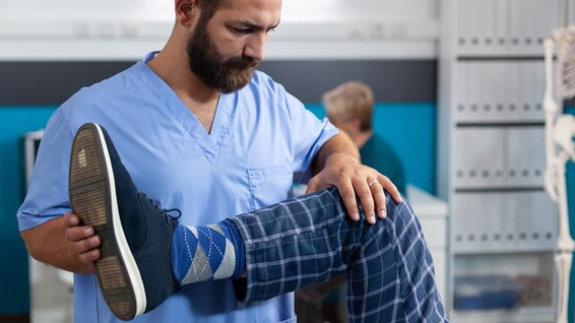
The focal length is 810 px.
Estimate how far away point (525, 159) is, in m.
3.844
